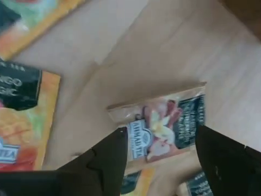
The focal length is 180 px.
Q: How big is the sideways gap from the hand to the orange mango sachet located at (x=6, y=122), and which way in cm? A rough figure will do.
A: left: 10
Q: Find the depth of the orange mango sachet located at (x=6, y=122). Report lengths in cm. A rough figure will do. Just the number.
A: 11
